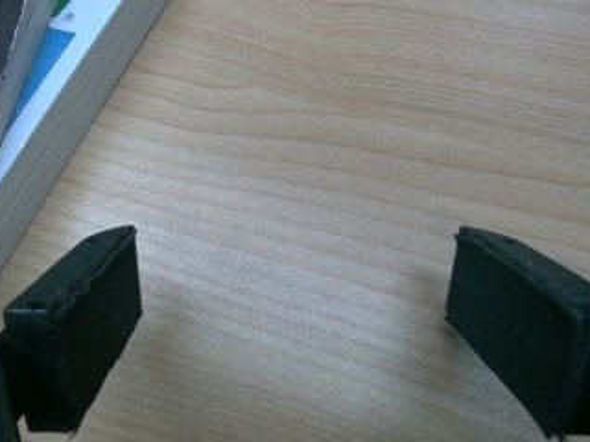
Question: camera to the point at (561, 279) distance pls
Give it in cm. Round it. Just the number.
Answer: 7

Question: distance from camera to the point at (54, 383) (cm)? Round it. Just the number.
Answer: 6

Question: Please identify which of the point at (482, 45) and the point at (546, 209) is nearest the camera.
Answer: point at (546, 209)

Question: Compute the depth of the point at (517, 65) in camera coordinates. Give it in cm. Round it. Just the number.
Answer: 14

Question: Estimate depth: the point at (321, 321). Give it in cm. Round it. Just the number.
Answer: 11

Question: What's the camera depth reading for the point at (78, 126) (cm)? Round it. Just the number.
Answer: 12

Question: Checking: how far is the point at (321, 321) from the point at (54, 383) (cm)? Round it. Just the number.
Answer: 7

